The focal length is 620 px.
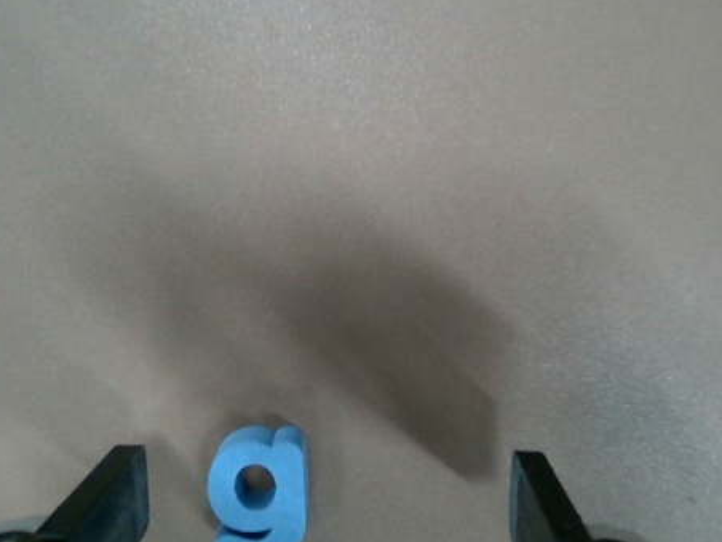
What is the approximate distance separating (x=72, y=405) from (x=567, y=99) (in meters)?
0.140

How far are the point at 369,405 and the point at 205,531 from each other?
54mm

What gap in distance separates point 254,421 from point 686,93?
12.9 centimetres

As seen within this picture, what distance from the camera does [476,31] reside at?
0.450 ft

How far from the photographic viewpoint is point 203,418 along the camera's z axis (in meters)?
0.155

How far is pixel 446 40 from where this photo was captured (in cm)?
13.8

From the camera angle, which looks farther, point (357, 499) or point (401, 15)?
point (357, 499)

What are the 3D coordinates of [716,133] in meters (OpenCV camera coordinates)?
(0.083, -0.032, 0.141)

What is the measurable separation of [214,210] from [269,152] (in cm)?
1.9

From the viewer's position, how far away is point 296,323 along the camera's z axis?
150 mm

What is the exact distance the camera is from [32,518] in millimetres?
160

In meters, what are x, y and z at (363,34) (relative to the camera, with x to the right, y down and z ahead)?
(0.001, -0.053, 0.138)

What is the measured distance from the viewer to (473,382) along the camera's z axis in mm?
153

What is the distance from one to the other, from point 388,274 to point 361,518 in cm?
6.4

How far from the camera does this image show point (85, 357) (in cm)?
15.2

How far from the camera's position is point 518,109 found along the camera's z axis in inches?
5.53

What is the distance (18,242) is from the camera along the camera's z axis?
0.481ft

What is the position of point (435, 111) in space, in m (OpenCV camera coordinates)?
(0.017, -0.037, 0.141)

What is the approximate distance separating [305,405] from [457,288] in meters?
0.047
